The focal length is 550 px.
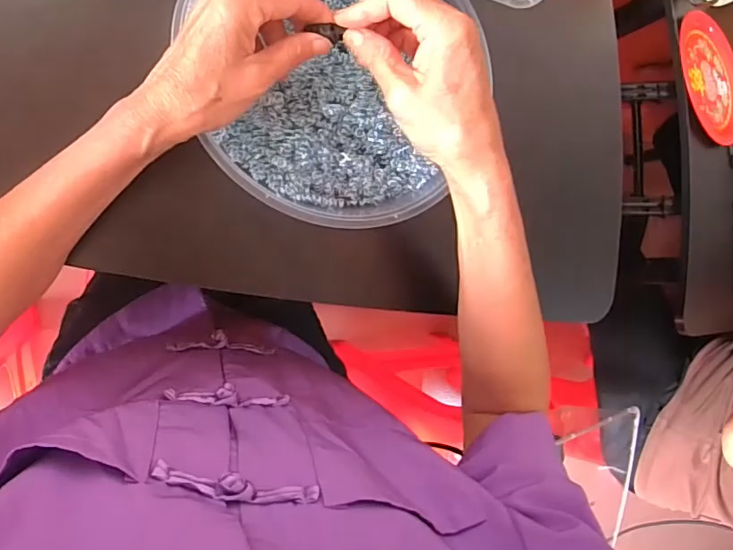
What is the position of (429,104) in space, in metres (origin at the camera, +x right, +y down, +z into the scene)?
(0.035, -0.086, 0.275)

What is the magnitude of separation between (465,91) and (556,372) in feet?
3.411

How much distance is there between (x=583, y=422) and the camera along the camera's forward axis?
92.2cm

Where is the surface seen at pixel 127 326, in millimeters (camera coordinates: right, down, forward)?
(-223, 55, 489)

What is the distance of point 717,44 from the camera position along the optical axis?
2.030 ft

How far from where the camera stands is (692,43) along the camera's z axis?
0.593 meters

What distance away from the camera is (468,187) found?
29.8 centimetres

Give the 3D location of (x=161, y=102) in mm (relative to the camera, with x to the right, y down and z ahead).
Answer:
(-103, -88, 255)

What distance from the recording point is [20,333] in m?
0.868

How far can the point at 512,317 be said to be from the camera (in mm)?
342

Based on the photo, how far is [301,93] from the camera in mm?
355

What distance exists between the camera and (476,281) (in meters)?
0.345

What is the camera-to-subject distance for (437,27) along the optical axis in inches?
10.33
